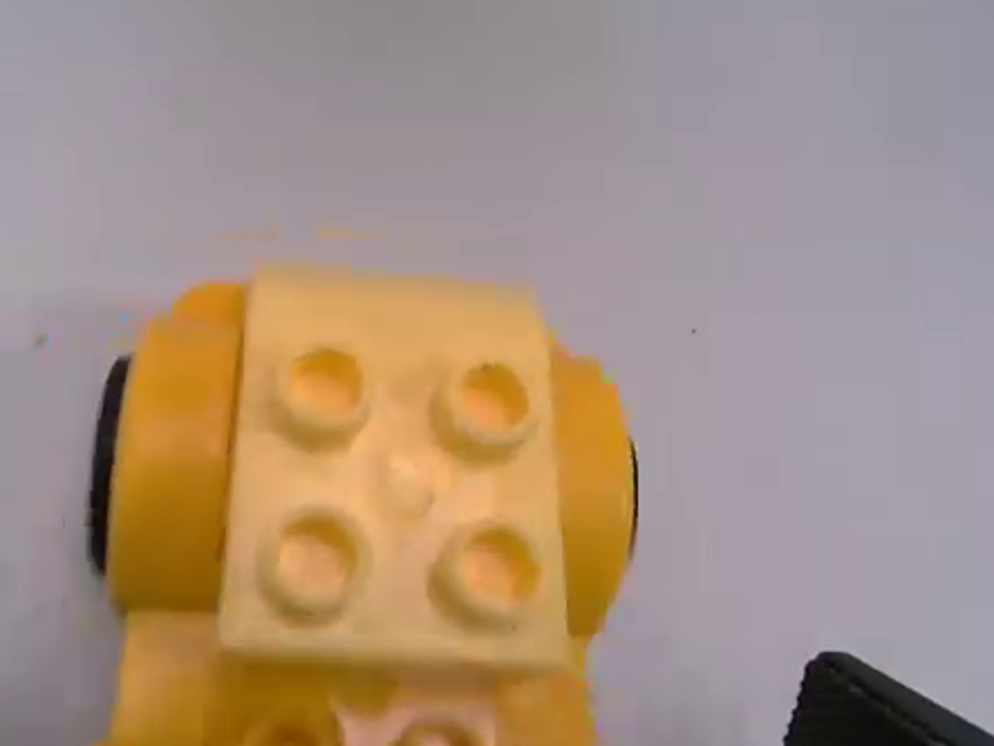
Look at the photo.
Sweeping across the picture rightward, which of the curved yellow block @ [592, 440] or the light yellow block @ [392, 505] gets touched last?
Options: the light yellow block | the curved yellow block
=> the curved yellow block
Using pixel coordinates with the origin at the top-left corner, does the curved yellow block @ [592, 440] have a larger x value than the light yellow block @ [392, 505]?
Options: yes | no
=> yes
